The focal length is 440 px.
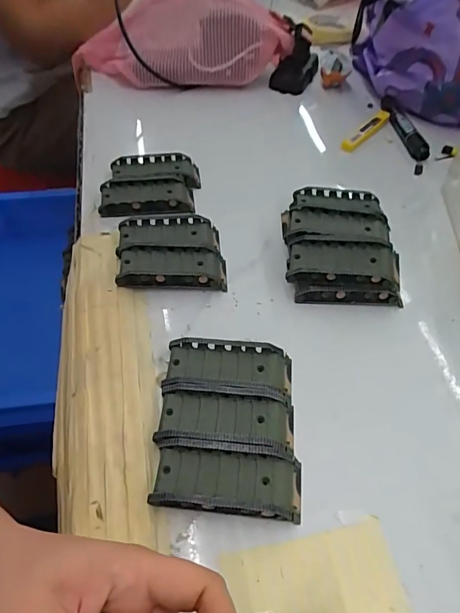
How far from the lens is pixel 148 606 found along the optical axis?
18.3cm

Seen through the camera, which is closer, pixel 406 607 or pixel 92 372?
pixel 406 607

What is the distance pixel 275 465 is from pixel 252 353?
0.315ft

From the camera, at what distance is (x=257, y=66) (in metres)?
0.70

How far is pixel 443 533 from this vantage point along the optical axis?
0.27 m

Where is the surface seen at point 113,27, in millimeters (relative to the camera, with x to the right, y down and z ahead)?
(-158, -367, 649)

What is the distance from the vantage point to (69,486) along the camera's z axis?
28.0 centimetres

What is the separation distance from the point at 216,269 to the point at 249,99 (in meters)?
0.40

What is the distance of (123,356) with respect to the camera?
35.0 cm

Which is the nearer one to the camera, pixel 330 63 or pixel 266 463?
pixel 266 463

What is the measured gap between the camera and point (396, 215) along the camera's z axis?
1.664ft

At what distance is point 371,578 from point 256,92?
65.0 cm

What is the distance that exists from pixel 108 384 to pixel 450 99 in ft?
1.83

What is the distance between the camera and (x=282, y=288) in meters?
0.41

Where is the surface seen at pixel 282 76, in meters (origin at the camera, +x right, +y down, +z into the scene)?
(0.074, -0.328, 0.700)

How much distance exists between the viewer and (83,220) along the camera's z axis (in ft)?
1.56

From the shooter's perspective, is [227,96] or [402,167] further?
[227,96]

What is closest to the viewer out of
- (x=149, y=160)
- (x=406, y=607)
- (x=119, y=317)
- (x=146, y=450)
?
(x=406, y=607)

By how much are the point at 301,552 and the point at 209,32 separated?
688 mm

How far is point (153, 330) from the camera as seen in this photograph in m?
0.38

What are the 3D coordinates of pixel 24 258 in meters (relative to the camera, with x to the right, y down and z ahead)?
(-0.320, -0.070, 0.699)

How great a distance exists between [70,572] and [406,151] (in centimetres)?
58.3

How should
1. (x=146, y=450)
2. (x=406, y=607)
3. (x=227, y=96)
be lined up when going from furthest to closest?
1. (x=227, y=96)
2. (x=146, y=450)
3. (x=406, y=607)
